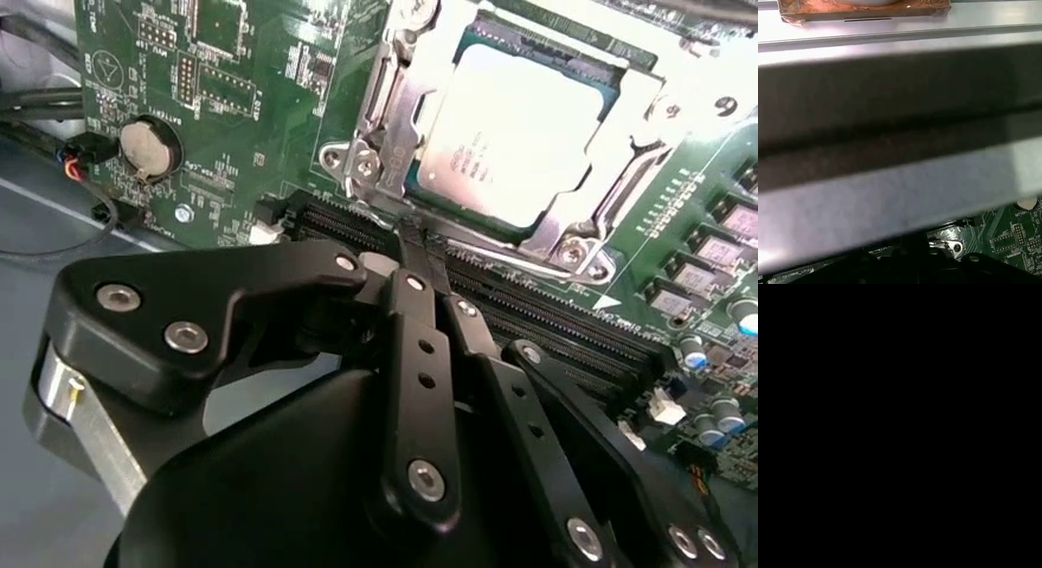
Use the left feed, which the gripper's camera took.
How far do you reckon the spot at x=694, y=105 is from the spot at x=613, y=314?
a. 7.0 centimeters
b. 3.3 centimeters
a
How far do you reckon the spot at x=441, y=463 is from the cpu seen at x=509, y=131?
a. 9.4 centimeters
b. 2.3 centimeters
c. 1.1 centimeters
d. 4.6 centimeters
a
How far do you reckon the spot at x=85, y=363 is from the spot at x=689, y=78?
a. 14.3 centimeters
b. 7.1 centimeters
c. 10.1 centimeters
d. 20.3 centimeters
a
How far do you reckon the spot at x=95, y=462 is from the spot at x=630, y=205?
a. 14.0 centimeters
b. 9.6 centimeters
a
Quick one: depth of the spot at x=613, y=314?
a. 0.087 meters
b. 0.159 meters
b
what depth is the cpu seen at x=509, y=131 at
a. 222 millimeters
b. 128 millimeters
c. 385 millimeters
b
